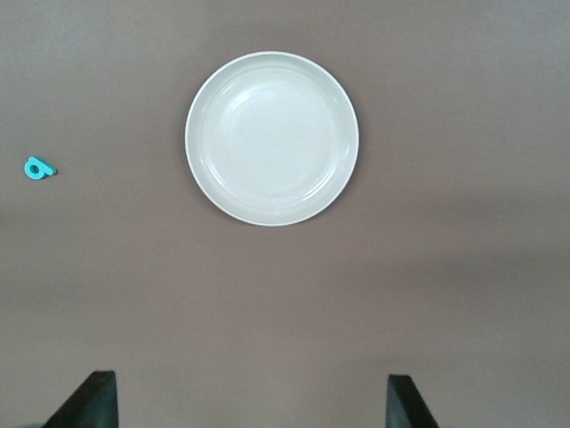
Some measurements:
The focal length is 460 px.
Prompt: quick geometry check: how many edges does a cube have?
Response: 12 edges

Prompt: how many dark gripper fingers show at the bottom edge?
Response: Two dark gripper fingers are visible at the bottom edge.

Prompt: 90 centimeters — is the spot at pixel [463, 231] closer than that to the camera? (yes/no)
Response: Yes.

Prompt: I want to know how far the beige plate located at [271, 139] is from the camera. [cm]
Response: 54.6 centimeters.

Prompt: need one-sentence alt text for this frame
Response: A round white plate and a small teal piece with a ring-shaped end sit on a plain brownish-grey surface, with two dark gripper fingers at the bottom edge.

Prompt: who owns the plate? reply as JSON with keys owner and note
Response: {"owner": null, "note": "can't tell who owns the plate from a photo"}

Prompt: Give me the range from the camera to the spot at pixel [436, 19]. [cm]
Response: 51.4 centimeters.

